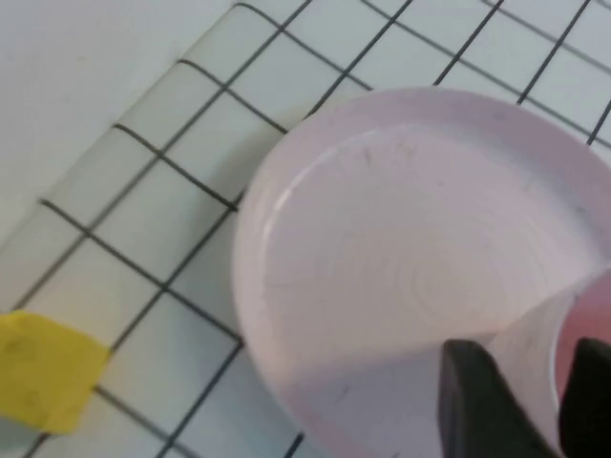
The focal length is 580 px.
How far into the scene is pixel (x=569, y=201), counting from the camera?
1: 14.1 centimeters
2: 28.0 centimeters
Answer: 2
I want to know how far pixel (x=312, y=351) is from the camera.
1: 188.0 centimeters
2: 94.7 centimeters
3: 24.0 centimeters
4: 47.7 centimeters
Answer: 3
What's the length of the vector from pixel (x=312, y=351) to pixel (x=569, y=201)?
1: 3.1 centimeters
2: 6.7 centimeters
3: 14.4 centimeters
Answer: 3
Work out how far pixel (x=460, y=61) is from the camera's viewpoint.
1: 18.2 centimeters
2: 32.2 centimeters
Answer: 2
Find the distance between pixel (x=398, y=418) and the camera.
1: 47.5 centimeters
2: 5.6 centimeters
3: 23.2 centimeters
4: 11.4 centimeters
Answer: 3
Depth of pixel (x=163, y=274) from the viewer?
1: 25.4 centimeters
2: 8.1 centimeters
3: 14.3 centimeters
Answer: 1
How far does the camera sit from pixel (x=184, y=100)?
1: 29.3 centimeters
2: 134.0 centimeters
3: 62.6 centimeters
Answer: 1
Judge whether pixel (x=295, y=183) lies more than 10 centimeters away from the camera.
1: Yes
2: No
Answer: 1
